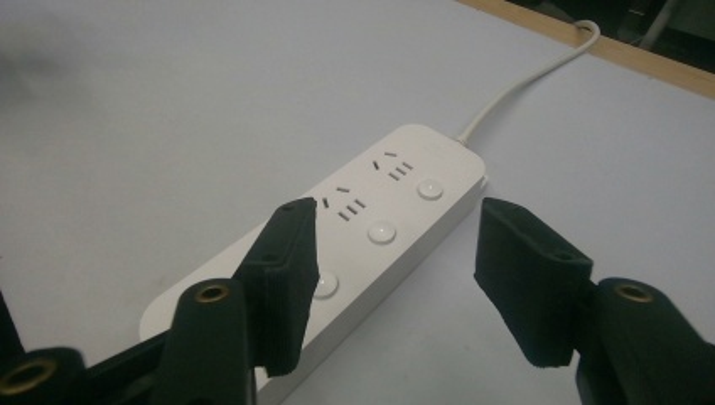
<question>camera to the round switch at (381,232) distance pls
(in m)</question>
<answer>0.192 m</answer>
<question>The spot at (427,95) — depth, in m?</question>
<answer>0.327 m</answer>
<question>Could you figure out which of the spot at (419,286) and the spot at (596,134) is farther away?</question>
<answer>the spot at (596,134)</answer>
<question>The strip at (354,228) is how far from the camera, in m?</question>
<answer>0.196 m</answer>
